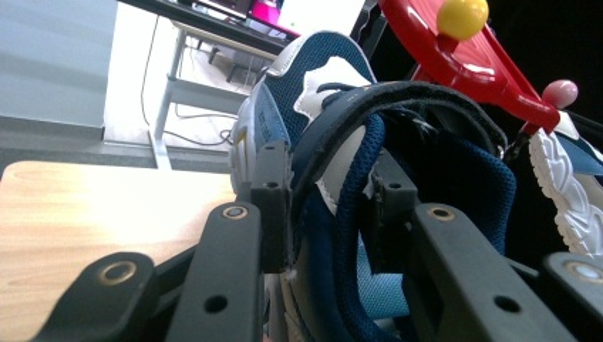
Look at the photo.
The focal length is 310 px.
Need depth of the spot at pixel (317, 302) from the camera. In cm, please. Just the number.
8.8
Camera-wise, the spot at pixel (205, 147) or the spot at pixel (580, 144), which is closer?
spot at pixel (580, 144)
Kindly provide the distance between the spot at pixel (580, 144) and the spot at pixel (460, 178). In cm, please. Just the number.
42.0
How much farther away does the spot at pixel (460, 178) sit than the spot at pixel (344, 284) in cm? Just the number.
2.2
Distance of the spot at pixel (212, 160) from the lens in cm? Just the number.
187.8
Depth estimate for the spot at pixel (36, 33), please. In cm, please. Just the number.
121.4
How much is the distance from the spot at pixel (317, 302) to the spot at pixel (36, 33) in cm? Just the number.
164.7
